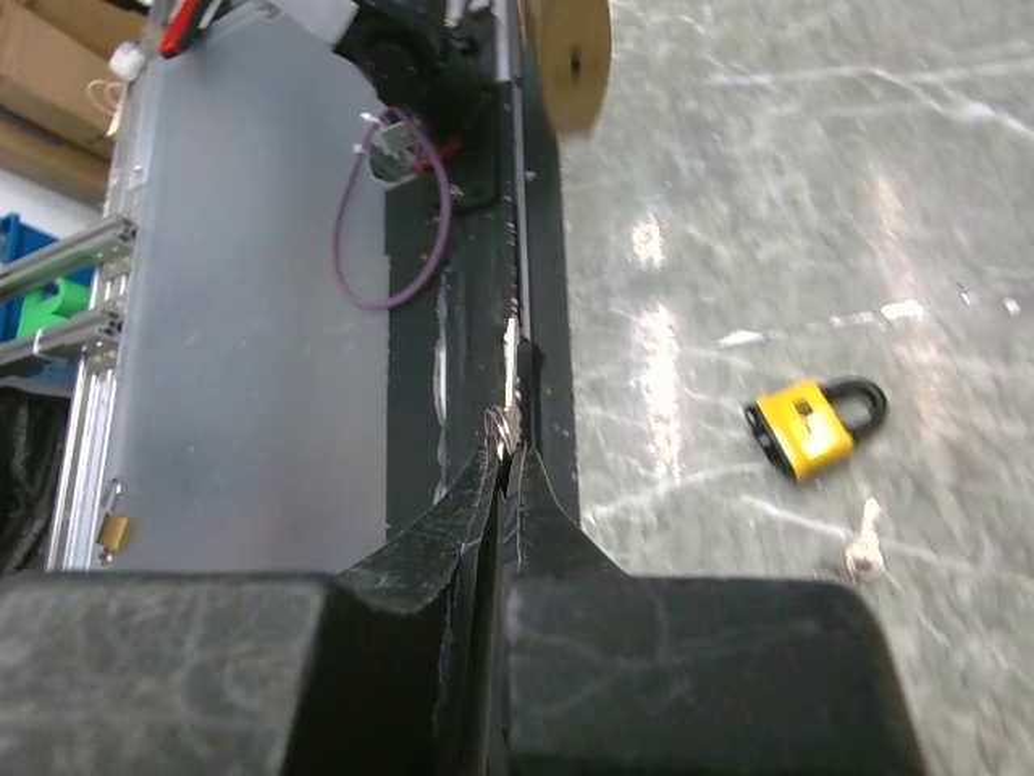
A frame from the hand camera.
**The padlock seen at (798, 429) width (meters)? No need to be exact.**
~0.05m

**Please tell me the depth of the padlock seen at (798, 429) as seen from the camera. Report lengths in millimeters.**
~341mm

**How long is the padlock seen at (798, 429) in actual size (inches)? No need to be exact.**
~3in

